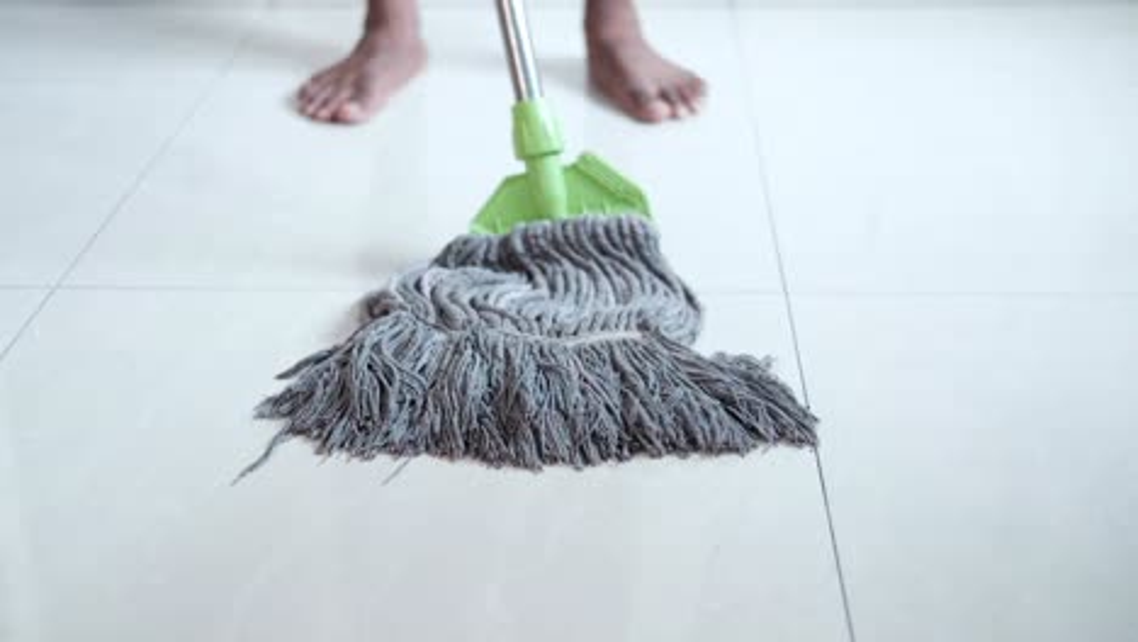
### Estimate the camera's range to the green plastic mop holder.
5.3 ft.

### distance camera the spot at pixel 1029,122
6.4 ft.

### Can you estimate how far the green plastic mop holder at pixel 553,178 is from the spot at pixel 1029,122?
2.0 ft.

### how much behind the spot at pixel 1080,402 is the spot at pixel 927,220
0.9 ft.

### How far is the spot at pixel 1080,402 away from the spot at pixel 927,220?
1.0 ft.

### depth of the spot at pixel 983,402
4.9 ft.

